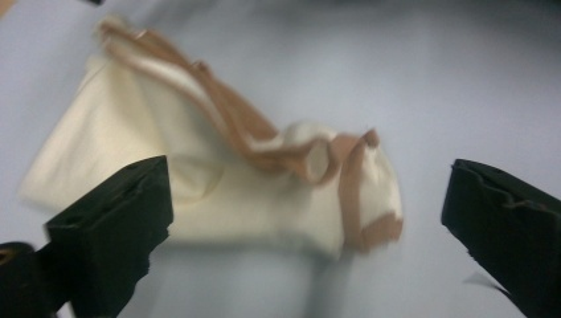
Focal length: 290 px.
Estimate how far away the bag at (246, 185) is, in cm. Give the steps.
Physical span ~ 21.2 cm
Opposite edges: (70, 107), (380, 245)
Span in pixels = sqrt((380 - 70)**2 + (245 - 107)**2) = 339 px
Depth = focal length * physical span / span in pixels = 290 * 21.2 / 339 = 18.1 cm
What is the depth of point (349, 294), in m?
0.15
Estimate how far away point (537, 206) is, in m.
0.06
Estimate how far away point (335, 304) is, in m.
0.15
